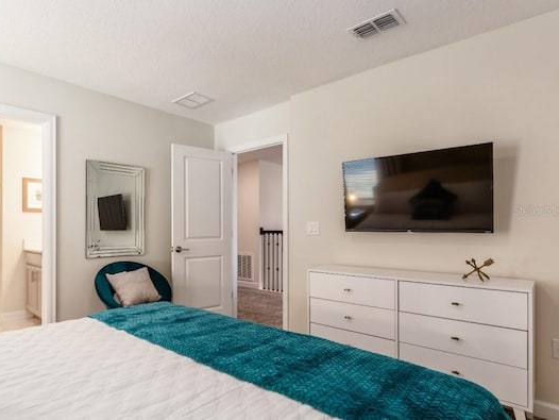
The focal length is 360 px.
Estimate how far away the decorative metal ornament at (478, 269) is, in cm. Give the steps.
Edges: (464, 261), (494, 261)
True size ≈ 19.0 cm
Size in the image = 494 − 464 = 30 px
Depth = focal length × true size ÷ size in the image = 360 × 19.0 ÷ 30 = 228.0 cm
